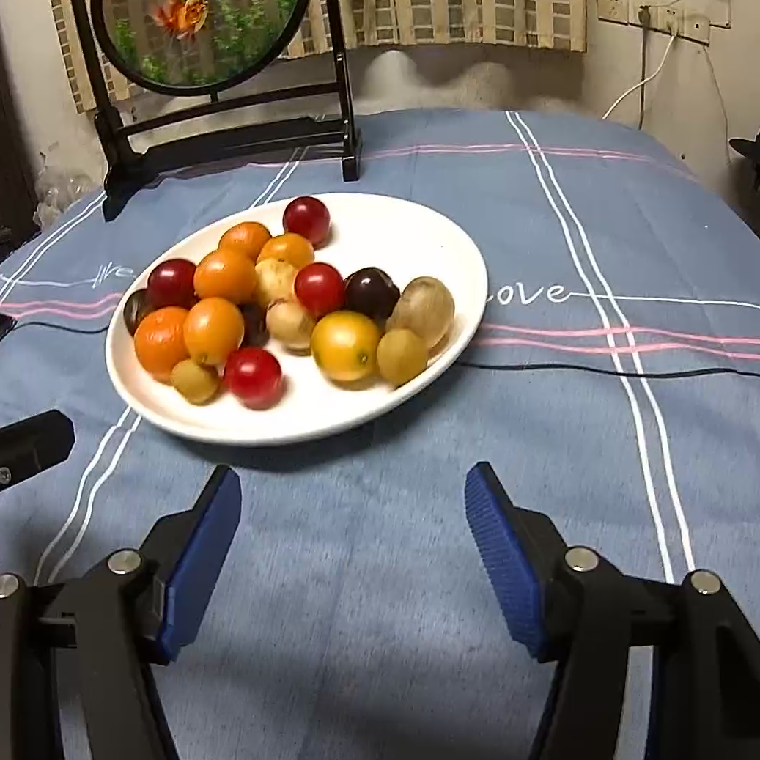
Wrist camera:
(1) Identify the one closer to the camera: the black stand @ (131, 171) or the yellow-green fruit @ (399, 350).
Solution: the yellow-green fruit
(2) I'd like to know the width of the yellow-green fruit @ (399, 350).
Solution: 0.026 m
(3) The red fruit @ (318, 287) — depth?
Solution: 0.249 m
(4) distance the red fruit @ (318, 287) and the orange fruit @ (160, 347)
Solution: 0.102 m
